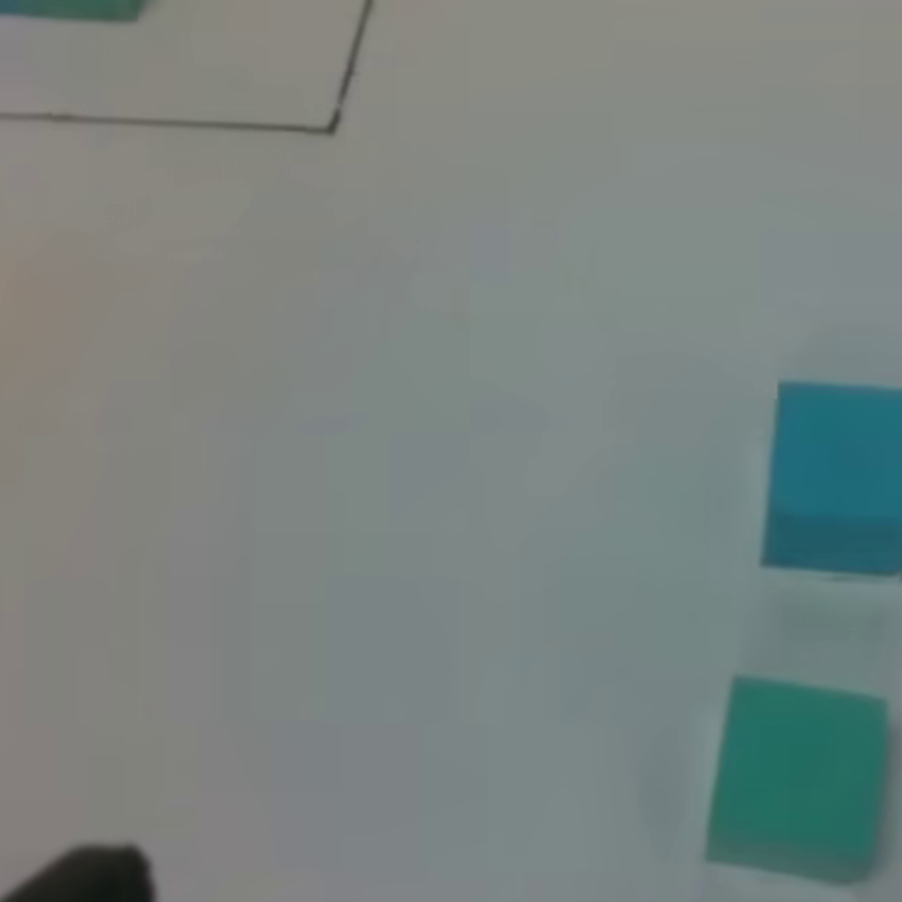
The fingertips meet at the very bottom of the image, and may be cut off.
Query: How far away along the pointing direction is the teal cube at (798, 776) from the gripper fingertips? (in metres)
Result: 0.178 m
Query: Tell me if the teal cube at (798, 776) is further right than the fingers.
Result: yes
